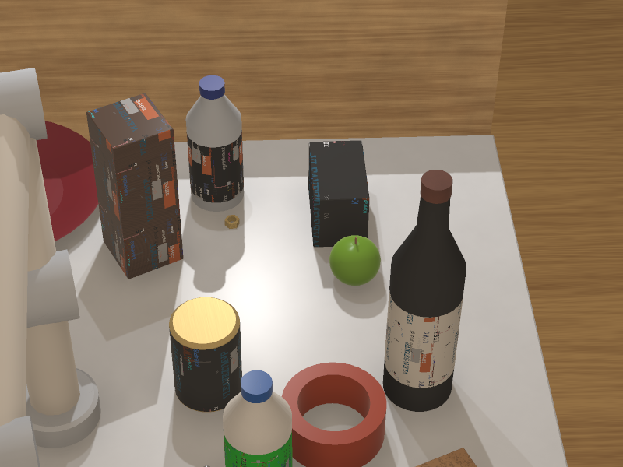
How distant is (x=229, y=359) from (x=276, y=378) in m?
0.10

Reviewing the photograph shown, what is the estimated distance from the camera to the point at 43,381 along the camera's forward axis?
1.39m

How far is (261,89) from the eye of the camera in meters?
1.83

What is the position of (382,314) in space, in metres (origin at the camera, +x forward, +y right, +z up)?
(1.586, 0.082, -0.094)

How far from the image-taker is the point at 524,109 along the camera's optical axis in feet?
10.94

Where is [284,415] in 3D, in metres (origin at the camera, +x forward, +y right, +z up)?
(1.316, -0.026, -0.175)

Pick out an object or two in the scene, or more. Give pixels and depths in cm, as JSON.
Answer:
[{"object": "box", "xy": [337, 191], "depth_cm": 162.2}]

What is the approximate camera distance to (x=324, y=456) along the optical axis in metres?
1.40

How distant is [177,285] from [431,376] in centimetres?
34.4

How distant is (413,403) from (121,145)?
1.382 ft

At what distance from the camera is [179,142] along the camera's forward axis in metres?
1.89

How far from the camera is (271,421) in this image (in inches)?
51.29

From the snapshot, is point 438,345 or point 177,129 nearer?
point 438,345

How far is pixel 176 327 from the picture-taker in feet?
4.66

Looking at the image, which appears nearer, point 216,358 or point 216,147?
point 216,358

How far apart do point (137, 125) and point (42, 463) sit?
0.38m

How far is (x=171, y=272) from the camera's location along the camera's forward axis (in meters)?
1.63

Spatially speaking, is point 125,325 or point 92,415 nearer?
point 92,415
